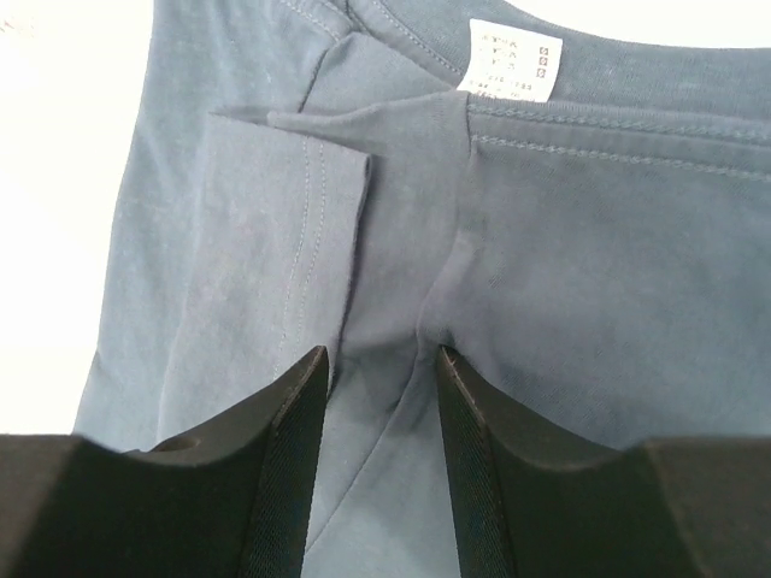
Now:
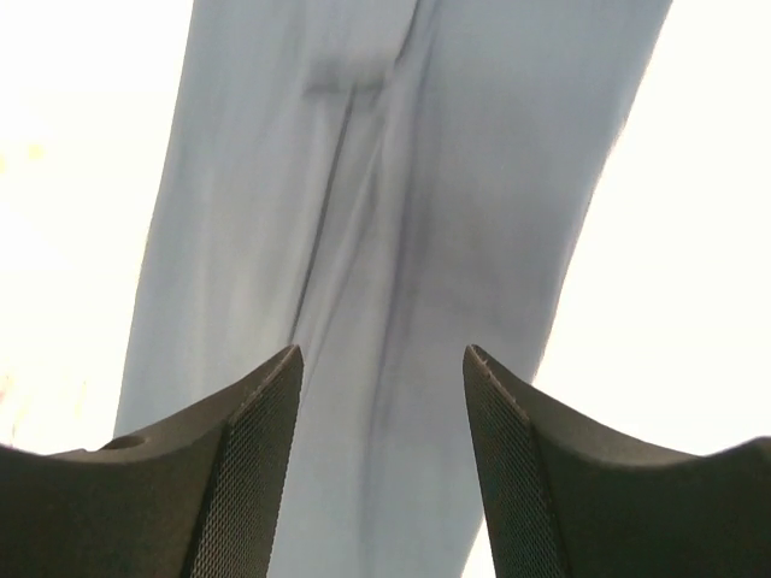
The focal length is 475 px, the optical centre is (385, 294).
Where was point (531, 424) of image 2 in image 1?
on the gripper
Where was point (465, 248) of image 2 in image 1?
out of view
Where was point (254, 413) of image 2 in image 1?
on the gripper
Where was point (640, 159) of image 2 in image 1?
out of view
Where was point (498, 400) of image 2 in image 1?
on the gripper
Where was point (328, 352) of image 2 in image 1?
out of view
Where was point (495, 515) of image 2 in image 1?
on the gripper
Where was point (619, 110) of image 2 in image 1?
out of view
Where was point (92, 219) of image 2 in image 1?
out of view
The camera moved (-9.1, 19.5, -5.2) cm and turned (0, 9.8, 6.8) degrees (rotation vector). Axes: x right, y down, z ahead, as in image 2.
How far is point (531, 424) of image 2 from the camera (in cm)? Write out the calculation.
Match in image 1: it moves with the camera, so can't triangulate
Depth ≈ 8.5 cm
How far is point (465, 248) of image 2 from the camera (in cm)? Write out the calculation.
Match in image 1: out of view, so can't triangulate
Depth ≈ 23.8 cm
